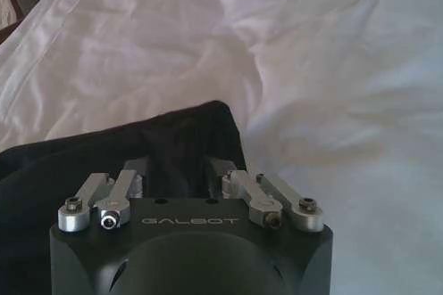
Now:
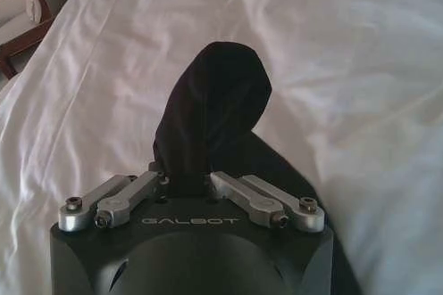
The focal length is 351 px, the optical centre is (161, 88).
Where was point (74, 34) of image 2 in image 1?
[46, 17]
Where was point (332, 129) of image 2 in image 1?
[271, 39]
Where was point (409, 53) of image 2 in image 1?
out of view
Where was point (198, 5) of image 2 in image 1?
out of view
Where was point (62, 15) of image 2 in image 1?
[35, 10]
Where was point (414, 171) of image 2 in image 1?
[333, 44]
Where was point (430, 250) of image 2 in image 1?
[339, 87]
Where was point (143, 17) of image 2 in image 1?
out of view
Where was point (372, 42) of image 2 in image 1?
out of view
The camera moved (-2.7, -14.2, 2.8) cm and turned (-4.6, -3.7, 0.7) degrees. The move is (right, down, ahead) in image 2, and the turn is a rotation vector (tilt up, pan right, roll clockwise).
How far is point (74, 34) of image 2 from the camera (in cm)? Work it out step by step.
In image 1: (46, 17)
Lens distortion: small
Corrected for the turn = (46, 17) rotated by (4.6, 3.7, -0.7) degrees = (68, -10)
Disparity in y = -10 - 34 = -44 px
Pixels from centre = -10 - 88 = -98 px
Depth = (focal length * move down - pixels from centre * move ahead) / disparity = (351 * (-14.2) - (-98) * 2.8) / (-44) = (-4984.2 - (-274.4)) / (-44) = -4709.8 / (-44) = 107.0 cm
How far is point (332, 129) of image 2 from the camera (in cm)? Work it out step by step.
In image 1: (271, 39)
Lens distortion: small
Corrected for the turn = (271, 39) rotated by (4.6, 3.7, -0.7) degrees = (298, 7)
Disparity in y = 7 - 129 = -122 px
Pixels from centre = 7 - 88 = -81 px
Depth = (focal length * move down - pixels from centre * move ahead) / disparity = (351 * (-14.2) - (-81) * 2.8) / (-122) = (-4984.2 - (-226.8)) / (-122) = -4757.4 / (-122) = 39.0 cm
